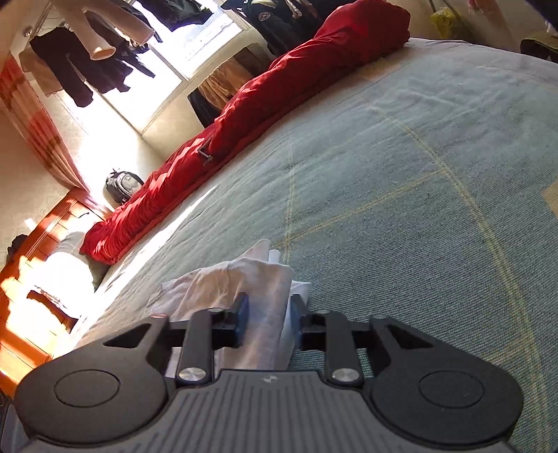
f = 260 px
What's the camera-distance offset of the point at (69,216) beyond the point at (407,342)? Report lengths in millimetres. Leave out the unit. 1240
What's the camera-distance offset of the point at (137,245) beyond the point at (316,46)? Report lengths in millimetres. Leave out the unit. 398
What's the camera-distance offset of the point at (89,103) beyond the point at (321,94)? Report lengths in millimetres. Leave out the unit. 668
What's the camera depth reading for the point at (206,313)? Report lengths in millimetres. Leave out the unit. 95
